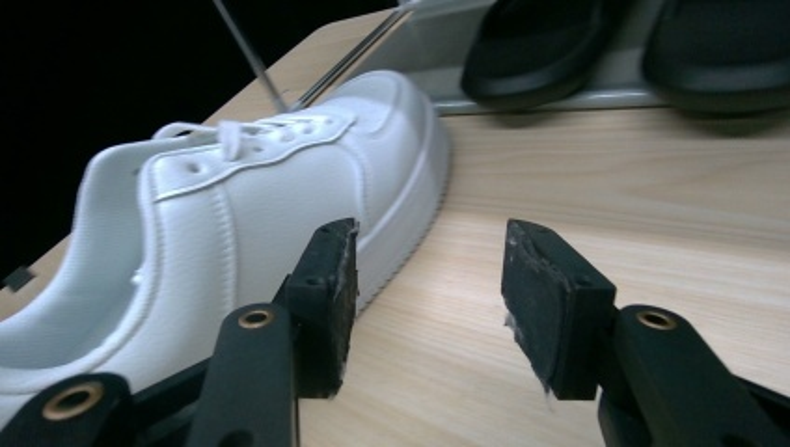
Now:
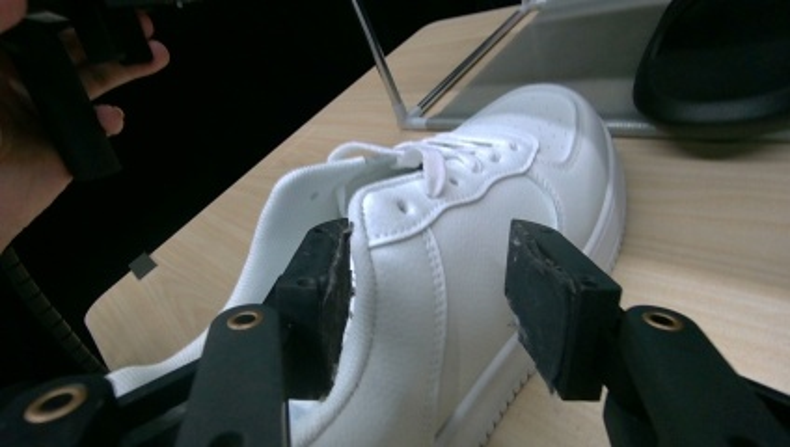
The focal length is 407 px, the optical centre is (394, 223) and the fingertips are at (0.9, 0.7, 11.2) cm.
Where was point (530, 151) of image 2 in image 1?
[343, 124]
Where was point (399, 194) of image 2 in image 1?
[193, 158]
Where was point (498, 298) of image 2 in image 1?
[299, 244]
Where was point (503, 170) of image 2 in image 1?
[311, 140]
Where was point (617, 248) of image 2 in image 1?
[435, 205]
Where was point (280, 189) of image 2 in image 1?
[97, 164]
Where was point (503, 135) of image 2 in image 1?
[327, 112]
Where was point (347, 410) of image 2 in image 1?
[136, 337]
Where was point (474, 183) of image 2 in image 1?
[277, 150]
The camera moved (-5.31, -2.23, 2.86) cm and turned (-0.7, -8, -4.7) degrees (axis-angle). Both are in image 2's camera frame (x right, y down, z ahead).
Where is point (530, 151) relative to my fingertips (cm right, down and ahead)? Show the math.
Same point in image 1: (343, 124)
Lens distortion: small
Without the rotation = (343, 124) rotated by (0.7, 8, 4.7) degrees = (408, 118)
Disparity in x = 408 - 530 = -122 px
Pixels from centre = 408 - 394 = 14 px
Depth = (focal length × move right - pixels from centre × move ahead) / disparity = (407 × (-5.31) - 14 × 2.86) / (-122) = (-2161.17 - 40.04) / (-122) = -2201.21 / (-122) = 18.0 cm
Right of the camera = (x - centre x) × depth / focal length = (530 - 394) × 18.0 / 407 = 6.0 cm
Down from the camera = (y - centre y) × depth / focal length = (151 - 223) × 18.0 / 407 = -3.2 cm
From the fingertips = (right, down, depth) - fingertips = (6.0, -3.2, 18.0) - (0.9, 0.7, 11.2) = (5.1, -3.9, 6.8) cm
Between the fingers? no
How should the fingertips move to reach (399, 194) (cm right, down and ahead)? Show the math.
Same point in image 1: (193, 158)
Lens distortion: small
Without the rotation = (193, 158) rotated by (0.7, 8, 4.7) degrees = (265, 143)
Disparity in x = 265 - 399 = -134 px
Pixels from centre = 265 - 394 = -129 px
Depth = (focal length × move right - pixels from centre × move ahead) / disparity = (407 × (-5.31) - (-129) × 2.86) / (-134) = (-2161.17 - (-368.94)) / (-134) = -1792.23 / (-134) = 13.4 cm
Right of the camera = (x - centre x) × depth / focal length = (399 - 394) × 13.4 / 407 = 0.2 cm
Down from the camera = (y - centre y) × depth / focal length = (194 - 223) × 13.4 / 407 = -1.0 cm
From the fingertips = (right, down, depth) - fingertips = (0.2, -1.0, 13.4) - (0.9, 0.7, 11.2) = (-0.7, -1.7, 2.2) cm
Between the fingers? no
